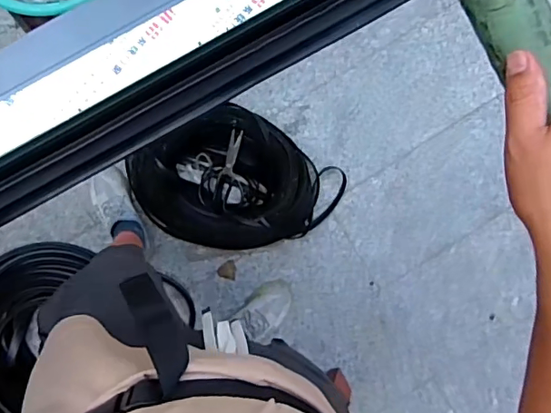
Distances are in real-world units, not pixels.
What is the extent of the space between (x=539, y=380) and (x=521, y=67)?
0.707 ft

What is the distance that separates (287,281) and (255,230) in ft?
0.716

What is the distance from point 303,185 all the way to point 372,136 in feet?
0.899

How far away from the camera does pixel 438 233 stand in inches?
58.83

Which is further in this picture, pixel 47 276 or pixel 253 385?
pixel 47 276

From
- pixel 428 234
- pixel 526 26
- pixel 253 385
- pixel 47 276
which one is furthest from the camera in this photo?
pixel 428 234

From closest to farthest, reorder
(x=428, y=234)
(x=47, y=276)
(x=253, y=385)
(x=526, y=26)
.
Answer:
1. (x=526, y=26)
2. (x=253, y=385)
3. (x=47, y=276)
4. (x=428, y=234)

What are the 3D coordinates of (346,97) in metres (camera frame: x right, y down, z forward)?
(0.198, -0.309, 1.443)

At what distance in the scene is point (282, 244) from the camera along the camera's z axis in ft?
4.697

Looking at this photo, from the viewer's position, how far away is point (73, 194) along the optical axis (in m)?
1.347

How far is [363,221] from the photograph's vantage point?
4.800 ft

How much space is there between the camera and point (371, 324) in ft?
4.871

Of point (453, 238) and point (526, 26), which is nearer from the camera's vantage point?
point (526, 26)

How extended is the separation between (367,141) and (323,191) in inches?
7.67

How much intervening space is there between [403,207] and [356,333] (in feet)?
1.252

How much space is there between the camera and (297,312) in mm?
1453

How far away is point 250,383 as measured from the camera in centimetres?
41.3

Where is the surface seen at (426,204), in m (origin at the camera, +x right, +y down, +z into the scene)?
(0.426, -0.007, 1.486)

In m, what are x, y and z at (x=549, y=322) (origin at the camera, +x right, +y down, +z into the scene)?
(0.184, 0.078, 0.362)

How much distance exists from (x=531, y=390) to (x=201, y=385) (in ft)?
0.775

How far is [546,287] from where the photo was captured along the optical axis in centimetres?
35.9

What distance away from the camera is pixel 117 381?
0.417m
